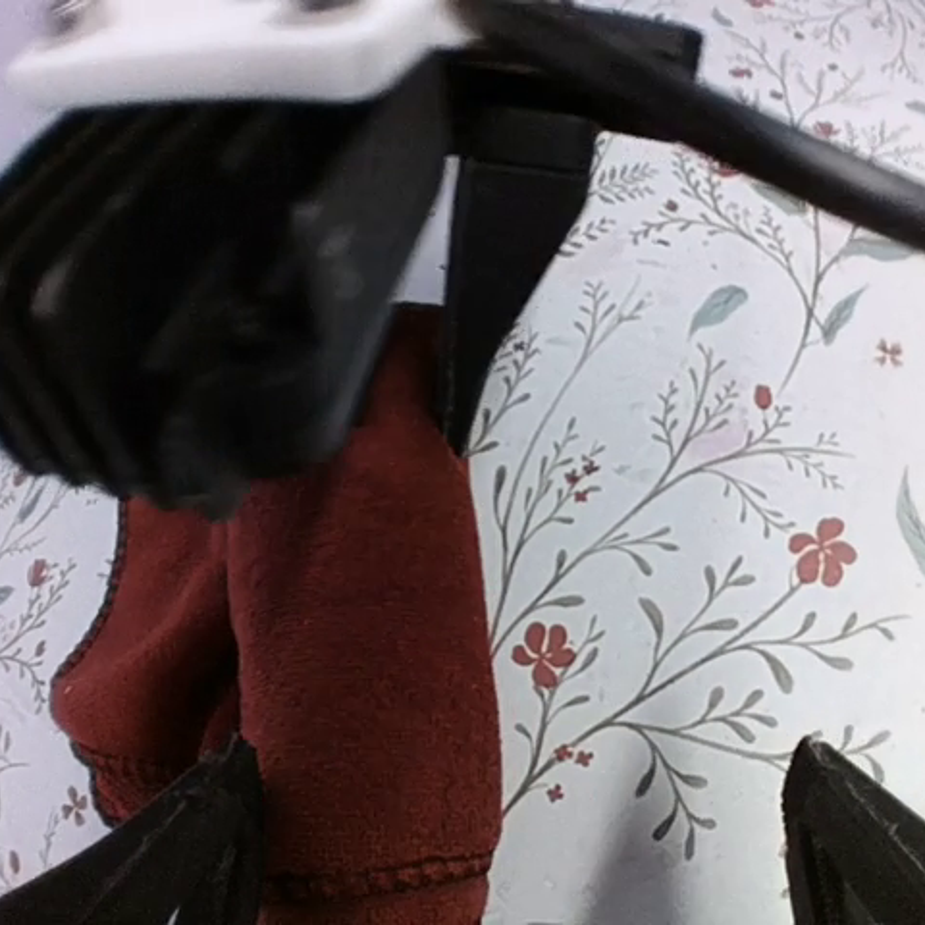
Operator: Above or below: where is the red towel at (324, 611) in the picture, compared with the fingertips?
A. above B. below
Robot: A. above
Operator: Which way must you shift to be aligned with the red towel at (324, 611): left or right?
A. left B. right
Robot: A. left
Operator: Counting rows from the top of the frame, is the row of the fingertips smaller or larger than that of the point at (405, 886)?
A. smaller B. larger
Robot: A. smaller
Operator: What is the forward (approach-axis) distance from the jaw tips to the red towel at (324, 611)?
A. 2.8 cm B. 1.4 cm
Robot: A. 2.8 cm
